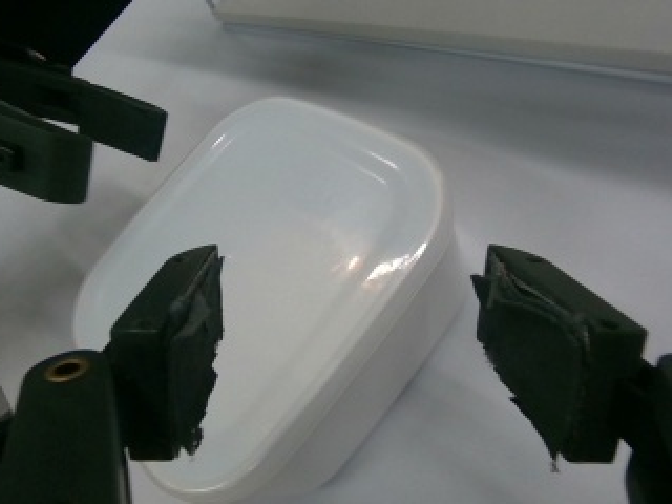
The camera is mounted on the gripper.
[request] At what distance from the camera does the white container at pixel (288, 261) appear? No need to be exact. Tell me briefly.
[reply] It's about 6 inches away.
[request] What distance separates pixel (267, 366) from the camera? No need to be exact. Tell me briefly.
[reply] About 5 inches.
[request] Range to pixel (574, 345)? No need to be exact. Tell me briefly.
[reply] Depth: 3 inches.
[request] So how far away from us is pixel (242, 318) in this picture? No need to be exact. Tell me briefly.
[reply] That's 5 inches.
